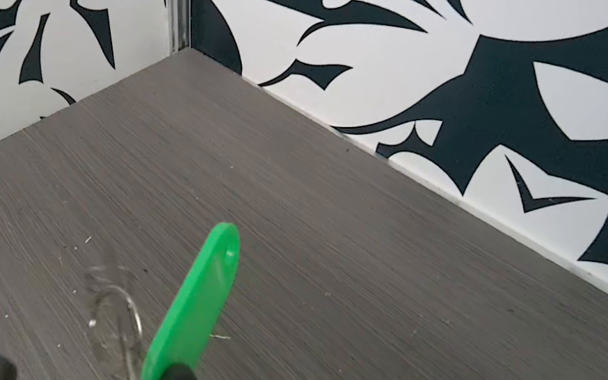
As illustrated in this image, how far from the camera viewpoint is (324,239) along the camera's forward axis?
1.895 ft

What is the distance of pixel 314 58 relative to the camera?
722 millimetres

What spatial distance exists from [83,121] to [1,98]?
0.148 metres

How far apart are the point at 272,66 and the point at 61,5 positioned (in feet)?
1.163

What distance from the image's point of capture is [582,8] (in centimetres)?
52.2

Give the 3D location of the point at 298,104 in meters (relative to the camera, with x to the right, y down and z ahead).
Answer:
(-0.014, -0.129, 0.782)

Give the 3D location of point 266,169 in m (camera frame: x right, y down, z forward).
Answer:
(-0.054, -0.026, 0.643)

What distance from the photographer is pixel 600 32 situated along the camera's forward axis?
0.524 meters

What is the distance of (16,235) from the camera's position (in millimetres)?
493

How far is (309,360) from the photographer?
472mm

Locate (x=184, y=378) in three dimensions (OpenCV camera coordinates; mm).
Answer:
(-26, 38, 101)

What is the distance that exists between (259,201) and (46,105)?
417 mm

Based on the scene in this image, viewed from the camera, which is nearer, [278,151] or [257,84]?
[278,151]

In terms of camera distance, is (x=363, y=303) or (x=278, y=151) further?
(x=278, y=151)

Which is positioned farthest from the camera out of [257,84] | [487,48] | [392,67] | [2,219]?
[257,84]

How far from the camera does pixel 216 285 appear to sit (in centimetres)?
11.6

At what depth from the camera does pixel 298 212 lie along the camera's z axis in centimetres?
59.8

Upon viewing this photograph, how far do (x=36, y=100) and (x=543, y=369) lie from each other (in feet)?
2.374

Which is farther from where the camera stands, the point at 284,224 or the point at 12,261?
the point at 284,224

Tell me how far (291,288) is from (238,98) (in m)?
0.335

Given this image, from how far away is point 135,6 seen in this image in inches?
30.12

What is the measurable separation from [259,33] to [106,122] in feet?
0.938

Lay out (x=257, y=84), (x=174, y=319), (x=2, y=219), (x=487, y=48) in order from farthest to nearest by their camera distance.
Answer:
(x=257, y=84) > (x=487, y=48) > (x=2, y=219) > (x=174, y=319)
